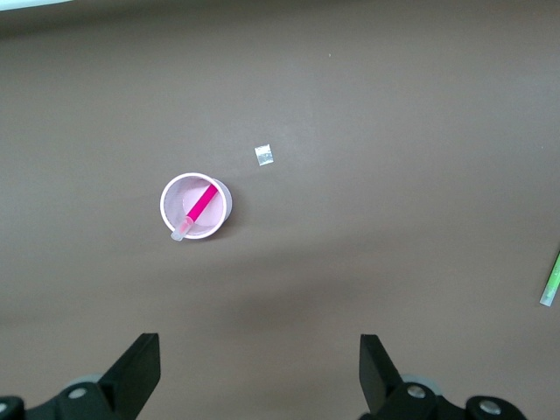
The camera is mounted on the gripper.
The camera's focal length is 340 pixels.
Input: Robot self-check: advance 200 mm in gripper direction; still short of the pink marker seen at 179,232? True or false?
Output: true
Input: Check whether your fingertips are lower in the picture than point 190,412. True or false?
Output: false
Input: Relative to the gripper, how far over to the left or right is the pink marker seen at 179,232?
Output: left 0.128 m
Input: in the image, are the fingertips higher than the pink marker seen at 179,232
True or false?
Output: false
